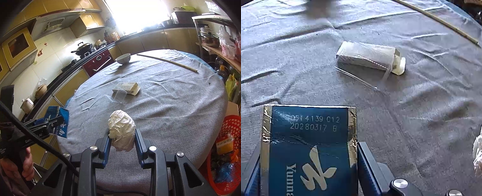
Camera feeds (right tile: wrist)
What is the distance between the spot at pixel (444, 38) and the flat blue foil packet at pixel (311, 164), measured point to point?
About 0.439 m.
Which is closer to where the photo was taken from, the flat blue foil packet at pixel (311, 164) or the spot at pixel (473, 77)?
The flat blue foil packet at pixel (311, 164).
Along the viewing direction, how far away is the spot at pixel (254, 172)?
About 0.079 m.
